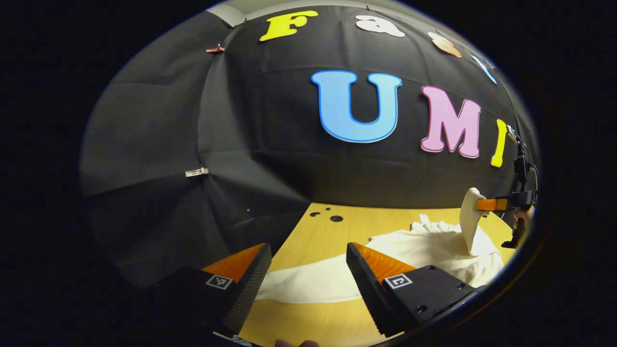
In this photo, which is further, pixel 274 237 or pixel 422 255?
pixel 274 237

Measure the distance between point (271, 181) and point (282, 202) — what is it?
12.8cm

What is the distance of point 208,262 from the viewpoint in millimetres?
488

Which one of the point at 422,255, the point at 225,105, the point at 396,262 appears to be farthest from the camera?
the point at 225,105

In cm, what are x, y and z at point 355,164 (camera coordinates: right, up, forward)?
(19.5, 6.1, 60.2)

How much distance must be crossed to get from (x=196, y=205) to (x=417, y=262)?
2.615 ft

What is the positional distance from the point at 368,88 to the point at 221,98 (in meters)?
0.613

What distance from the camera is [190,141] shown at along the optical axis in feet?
1.516

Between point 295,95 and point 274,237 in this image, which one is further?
point 274,237

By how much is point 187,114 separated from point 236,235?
647 mm

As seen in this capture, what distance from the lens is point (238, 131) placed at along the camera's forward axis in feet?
2.012

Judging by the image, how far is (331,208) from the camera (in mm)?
708

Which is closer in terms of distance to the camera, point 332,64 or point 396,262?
point 396,262

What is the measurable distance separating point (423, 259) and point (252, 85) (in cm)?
94.9

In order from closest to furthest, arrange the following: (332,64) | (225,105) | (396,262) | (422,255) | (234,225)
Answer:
1. (396,262)
2. (422,255)
3. (332,64)
4. (225,105)
5. (234,225)

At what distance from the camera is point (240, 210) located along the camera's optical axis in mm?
662

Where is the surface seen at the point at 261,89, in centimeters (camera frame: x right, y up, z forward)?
(-19.9, 42.2, 53.7)

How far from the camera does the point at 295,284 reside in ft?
0.922

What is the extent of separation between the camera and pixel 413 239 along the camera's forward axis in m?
0.387

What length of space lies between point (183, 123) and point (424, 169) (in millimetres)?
999

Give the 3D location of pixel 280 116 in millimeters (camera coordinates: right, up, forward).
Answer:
(-112, 281, 577)

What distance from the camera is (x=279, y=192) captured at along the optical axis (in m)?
0.718

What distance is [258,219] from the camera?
27.85 inches
